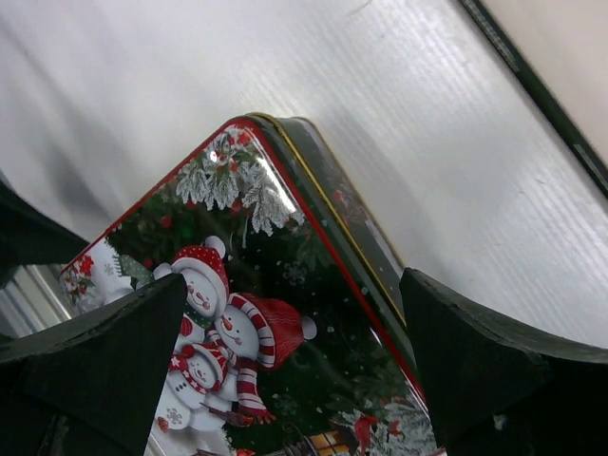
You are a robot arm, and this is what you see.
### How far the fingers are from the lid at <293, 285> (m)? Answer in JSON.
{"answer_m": 0.012}

